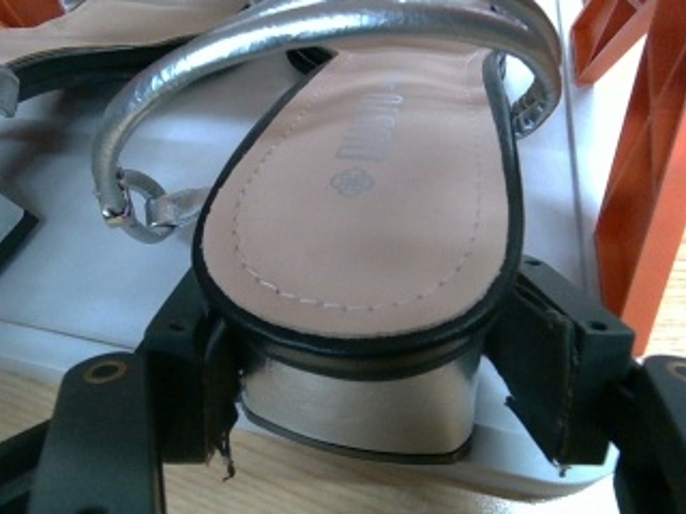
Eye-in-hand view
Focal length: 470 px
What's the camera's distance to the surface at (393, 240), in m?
0.069 m.
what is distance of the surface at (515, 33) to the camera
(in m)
0.070 m.
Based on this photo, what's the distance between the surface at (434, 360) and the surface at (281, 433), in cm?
3.8 cm.
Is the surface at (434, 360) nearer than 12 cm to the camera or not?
Yes.
